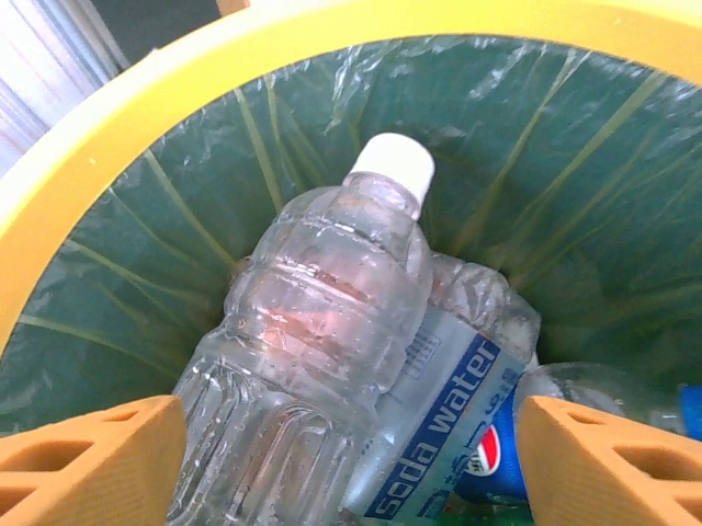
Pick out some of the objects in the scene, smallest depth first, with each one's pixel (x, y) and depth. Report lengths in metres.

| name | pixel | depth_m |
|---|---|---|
| soda water bottle | [279, 399] | 0.118 |
| soda water bottle | [475, 338] | 0.151 |
| clear plastic bottle | [607, 388] | 0.163 |
| green plastic bag | [573, 174] | 0.184 |

